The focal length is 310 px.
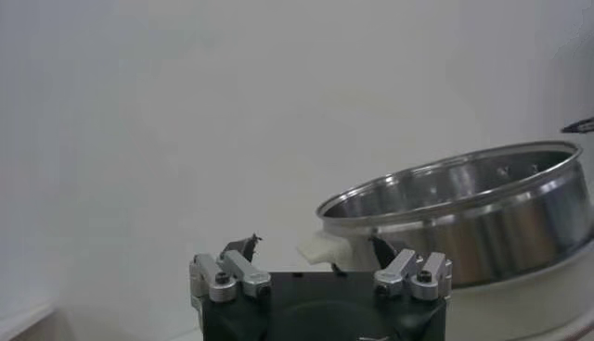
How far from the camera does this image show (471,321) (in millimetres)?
265

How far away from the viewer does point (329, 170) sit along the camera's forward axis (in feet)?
2.345

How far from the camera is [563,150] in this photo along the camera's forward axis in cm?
32.5

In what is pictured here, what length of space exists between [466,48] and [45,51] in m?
0.917

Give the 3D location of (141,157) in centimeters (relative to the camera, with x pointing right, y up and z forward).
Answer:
(-34.0, 3.0, 65.7)

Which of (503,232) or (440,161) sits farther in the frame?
(440,161)

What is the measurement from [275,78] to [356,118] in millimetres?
208

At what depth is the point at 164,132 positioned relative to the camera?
0.660 metres

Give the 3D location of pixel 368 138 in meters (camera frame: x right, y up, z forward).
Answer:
(0.165, 0.078, 0.717)

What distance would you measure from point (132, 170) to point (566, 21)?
3.533 feet

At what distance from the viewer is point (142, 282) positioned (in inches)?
26.73

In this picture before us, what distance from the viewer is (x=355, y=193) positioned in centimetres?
48.4

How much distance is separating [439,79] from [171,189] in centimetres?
66.8

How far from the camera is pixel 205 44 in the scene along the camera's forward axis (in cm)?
65.6

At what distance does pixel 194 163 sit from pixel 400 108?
48.9 centimetres

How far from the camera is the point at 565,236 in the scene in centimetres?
25.4

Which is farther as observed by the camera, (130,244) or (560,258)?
(130,244)

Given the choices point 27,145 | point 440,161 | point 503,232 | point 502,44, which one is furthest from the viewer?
point 502,44

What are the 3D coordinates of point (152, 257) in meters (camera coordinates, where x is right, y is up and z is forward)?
(-0.326, -0.191, 0.678)

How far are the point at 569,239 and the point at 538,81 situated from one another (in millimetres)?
668

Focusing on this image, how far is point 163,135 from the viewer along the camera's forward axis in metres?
0.660

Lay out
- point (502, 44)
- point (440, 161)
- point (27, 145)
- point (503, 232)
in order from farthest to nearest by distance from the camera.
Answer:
point (502, 44), point (27, 145), point (440, 161), point (503, 232)

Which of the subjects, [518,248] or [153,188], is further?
[153,188]
